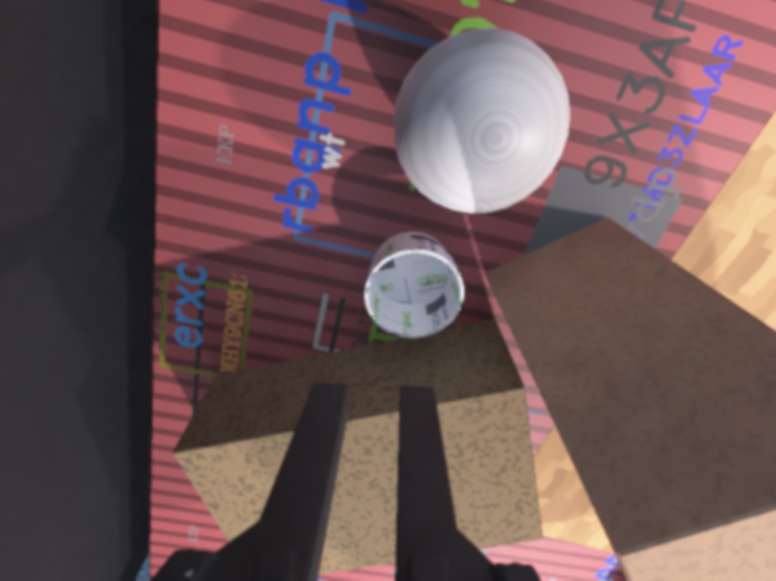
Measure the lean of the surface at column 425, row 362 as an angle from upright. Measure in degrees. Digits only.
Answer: 0
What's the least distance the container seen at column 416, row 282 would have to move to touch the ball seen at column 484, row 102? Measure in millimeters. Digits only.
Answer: 22
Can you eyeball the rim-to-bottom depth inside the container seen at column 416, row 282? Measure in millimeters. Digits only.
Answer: 29
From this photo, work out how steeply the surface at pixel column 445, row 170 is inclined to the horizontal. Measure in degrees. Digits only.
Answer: 36
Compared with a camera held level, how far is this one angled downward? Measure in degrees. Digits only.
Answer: 63
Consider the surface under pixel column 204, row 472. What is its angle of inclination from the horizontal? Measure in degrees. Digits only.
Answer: 0
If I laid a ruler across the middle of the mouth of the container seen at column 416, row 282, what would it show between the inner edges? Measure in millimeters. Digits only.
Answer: 44
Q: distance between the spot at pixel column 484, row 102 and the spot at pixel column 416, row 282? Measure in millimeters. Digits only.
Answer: 112
